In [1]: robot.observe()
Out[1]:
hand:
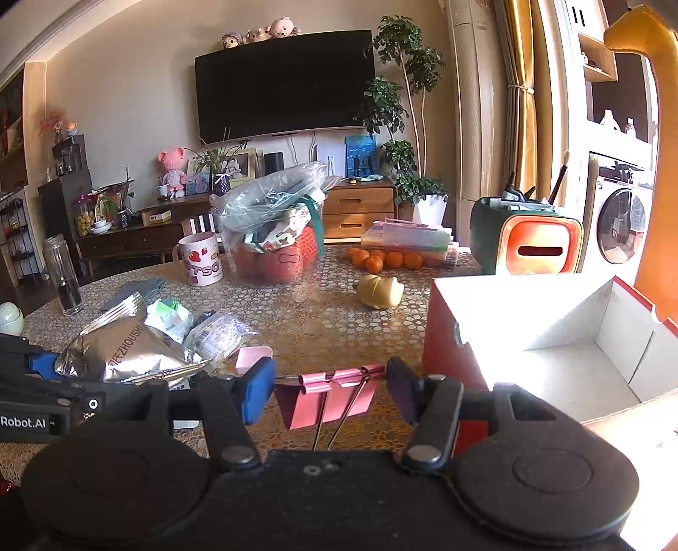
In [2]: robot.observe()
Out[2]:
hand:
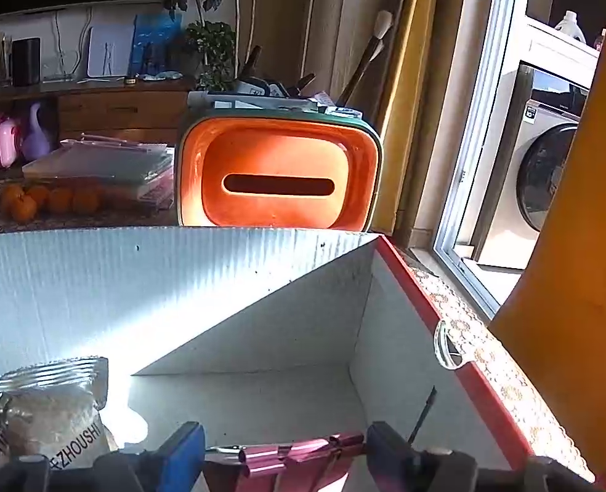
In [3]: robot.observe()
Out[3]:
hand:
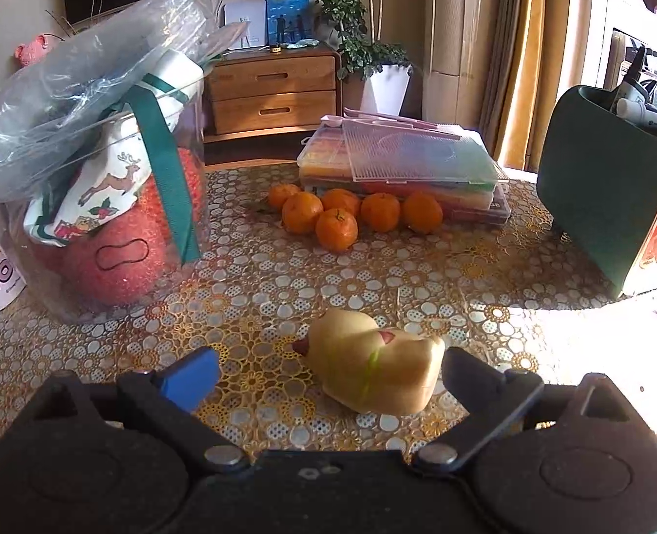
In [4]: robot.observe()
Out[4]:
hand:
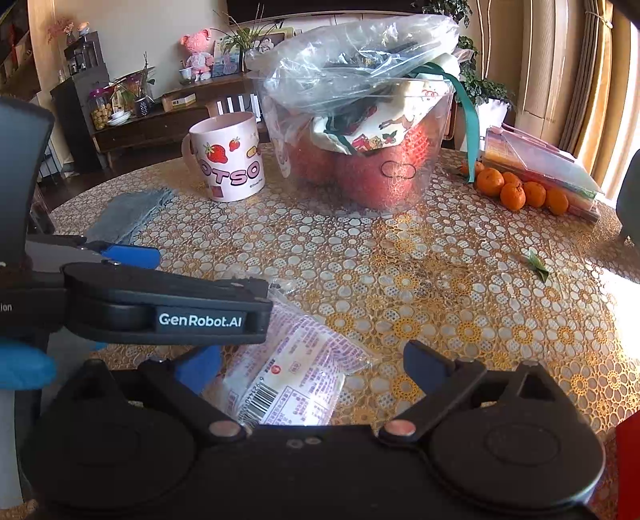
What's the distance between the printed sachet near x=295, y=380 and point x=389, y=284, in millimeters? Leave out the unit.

126

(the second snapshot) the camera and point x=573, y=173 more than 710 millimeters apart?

No

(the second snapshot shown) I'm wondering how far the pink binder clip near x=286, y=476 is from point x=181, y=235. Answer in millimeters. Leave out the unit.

160

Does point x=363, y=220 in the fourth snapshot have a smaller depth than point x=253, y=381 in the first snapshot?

No

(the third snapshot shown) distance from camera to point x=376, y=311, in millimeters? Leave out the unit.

246

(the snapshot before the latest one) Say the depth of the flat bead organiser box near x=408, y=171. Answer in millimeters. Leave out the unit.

303

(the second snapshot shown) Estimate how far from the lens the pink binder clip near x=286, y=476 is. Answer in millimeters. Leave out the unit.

124

